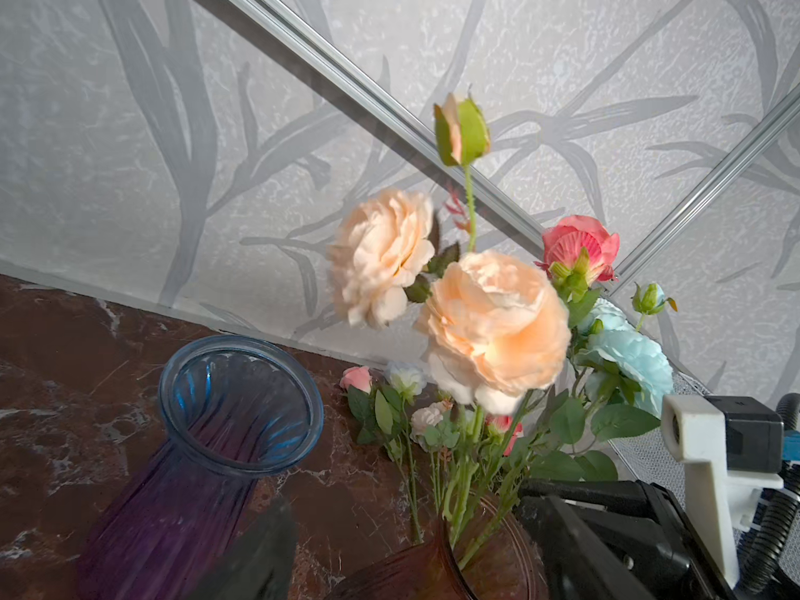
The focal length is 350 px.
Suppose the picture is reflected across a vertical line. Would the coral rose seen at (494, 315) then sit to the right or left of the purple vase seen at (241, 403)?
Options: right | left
left
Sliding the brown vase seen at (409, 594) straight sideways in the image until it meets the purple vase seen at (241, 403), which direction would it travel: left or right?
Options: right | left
left
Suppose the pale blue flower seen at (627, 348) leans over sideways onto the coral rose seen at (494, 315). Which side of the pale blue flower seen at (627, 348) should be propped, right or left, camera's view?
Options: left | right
left
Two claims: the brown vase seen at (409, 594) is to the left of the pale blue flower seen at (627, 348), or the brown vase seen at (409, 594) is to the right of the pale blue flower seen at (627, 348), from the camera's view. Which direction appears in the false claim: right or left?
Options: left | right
right
